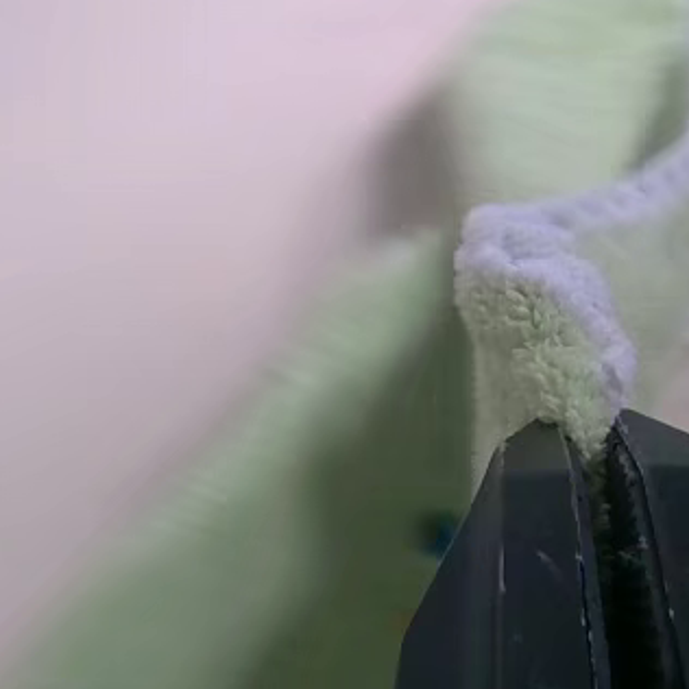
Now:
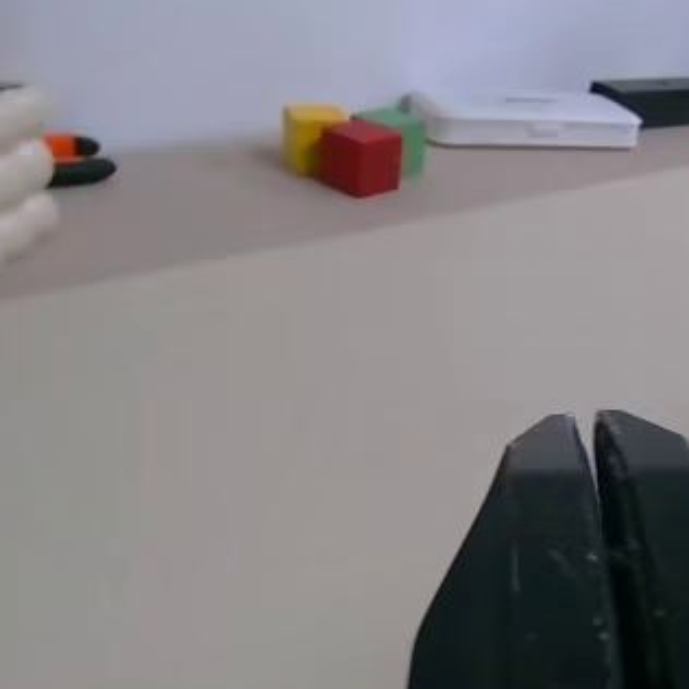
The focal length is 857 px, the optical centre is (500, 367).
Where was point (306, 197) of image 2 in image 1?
out of view
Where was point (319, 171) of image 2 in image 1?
out of view
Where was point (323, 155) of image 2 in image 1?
out of view
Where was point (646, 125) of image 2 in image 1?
out of view
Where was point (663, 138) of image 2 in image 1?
out of view
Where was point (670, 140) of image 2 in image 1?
out of view
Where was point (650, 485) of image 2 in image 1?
on the gripper
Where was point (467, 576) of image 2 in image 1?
on the gripper
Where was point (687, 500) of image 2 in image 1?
on the gripper
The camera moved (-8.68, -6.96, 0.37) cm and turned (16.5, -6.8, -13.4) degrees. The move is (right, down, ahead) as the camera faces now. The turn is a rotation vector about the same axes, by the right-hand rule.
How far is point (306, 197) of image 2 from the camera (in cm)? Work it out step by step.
Same point in image 1: out of view, so can't triangulate
Depth ≈ 57.2 cm
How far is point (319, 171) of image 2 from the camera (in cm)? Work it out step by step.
Same point in image 1: out of view, so can't triangulate
Depth ≈ 59.8 cm
